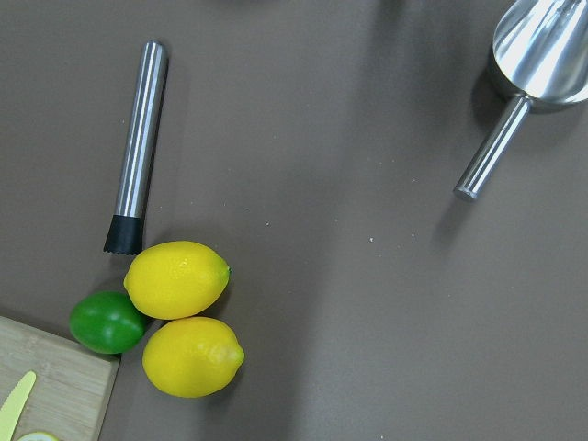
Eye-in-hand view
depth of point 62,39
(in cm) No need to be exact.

44 centimeters

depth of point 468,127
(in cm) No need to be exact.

38 centimeters

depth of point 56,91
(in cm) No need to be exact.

44 centimeters

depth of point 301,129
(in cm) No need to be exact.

40 centimeters

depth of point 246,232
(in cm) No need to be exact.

40 centimeters

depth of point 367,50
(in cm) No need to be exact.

40 centimeters

